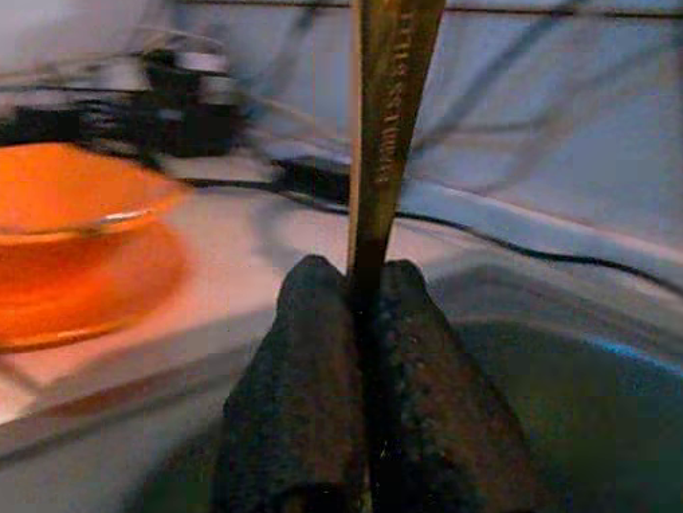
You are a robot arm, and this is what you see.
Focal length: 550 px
Input: I'd like to know which is nearer the camera: pixel column 656, row 8 or the gold-coloured utensil near column 395, row 44.
Output: Should be the gold-coloured utensil near column 395, row 44.
Input: I'd like to know which is nearer the camera: pixel column 47, row 446 or pixel column 383, row 83.
Output: Should be pixel column 383, row 83.
Input: I'd like to know which is nearer the camera: pixel column 552, row 114 or pixel column 126, row 297.
Output: Should be pixel column 126, row 297.
